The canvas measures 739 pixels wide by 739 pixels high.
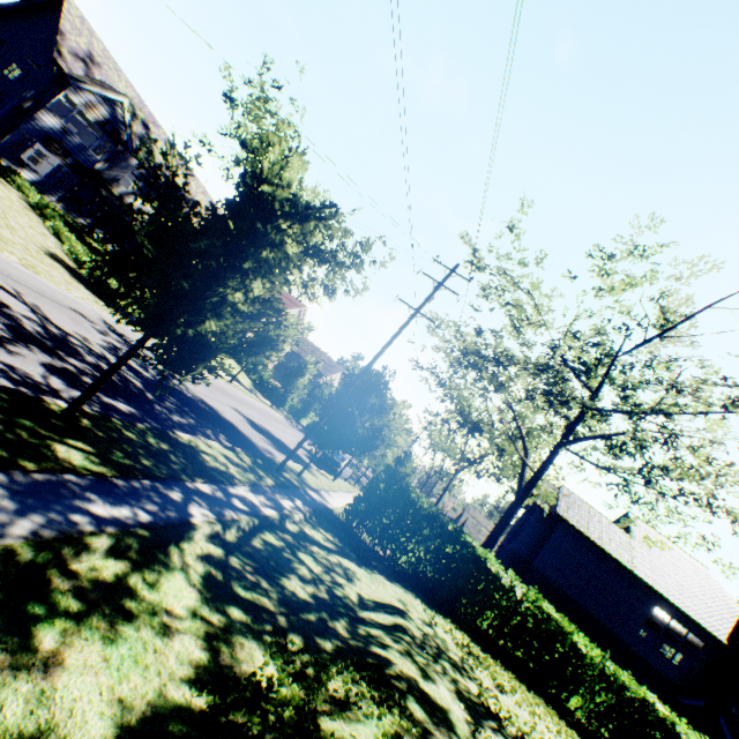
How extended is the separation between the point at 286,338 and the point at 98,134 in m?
28.4

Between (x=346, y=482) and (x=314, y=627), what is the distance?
23.3 m

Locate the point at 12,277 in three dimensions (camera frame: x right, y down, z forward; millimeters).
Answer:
(-10775, -2768, 11141)

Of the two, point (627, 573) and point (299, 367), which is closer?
point (627, 573)

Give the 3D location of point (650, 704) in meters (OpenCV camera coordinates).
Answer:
(9.46, 11.29, 12.44)

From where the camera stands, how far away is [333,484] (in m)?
23.1

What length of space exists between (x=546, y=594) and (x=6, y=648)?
25944 millimetres

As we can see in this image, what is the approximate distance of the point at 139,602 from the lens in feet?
14.6

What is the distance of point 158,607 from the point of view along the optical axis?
15.1 feet

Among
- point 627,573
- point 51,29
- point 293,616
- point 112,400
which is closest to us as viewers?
point 293,616

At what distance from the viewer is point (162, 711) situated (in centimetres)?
350

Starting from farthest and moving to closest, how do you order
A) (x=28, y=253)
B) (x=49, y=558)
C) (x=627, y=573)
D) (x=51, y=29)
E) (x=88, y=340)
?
1. (x=51, y=29)
2. (x=627, y=573)
3. (x=28, y=253)
4. (x=88, y=340)
5. (x=49, y=558)

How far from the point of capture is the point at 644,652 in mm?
20625

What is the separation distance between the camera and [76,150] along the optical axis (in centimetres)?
2544

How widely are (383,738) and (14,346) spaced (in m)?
9.51

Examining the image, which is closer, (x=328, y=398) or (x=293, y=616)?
(x=293, y=616)

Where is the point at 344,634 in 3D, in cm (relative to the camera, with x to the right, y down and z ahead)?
(-49, 518, 722)

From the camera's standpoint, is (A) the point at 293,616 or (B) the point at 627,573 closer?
(A) the point at 293,616

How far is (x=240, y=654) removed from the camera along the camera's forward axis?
486 cm

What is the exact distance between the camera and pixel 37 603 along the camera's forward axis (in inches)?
140

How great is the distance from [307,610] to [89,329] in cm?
1165

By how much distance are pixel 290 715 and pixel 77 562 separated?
3002 millimetres

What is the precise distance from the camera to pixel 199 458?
9664 mm
